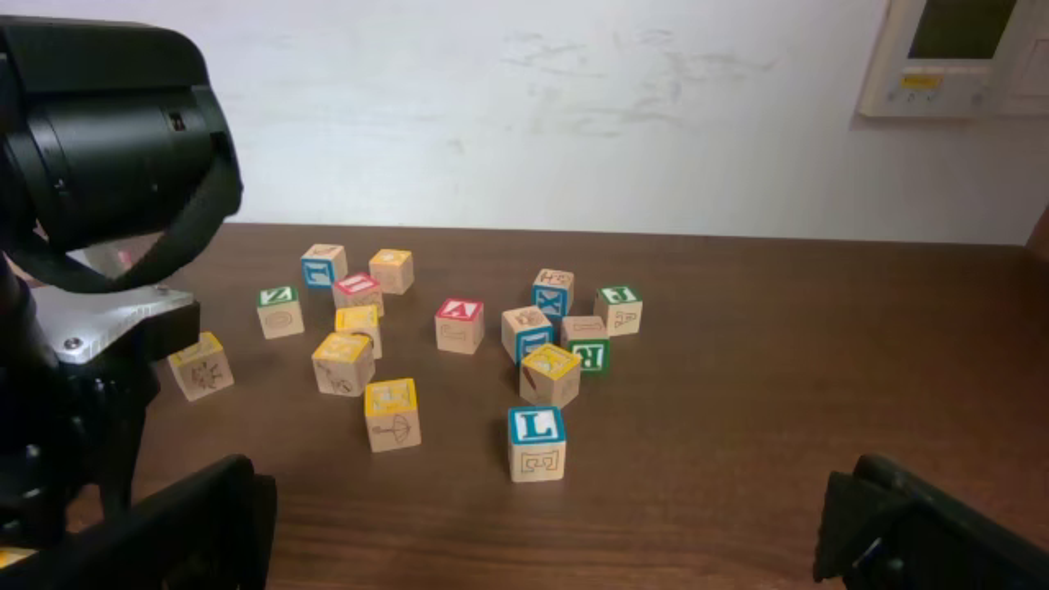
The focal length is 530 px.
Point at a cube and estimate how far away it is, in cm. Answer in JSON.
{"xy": [279, 300], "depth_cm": 42.9}
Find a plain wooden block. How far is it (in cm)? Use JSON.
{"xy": [199, 363], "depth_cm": 36.4}
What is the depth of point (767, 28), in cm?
53.7
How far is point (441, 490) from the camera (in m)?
0.302
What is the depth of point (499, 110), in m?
0.581
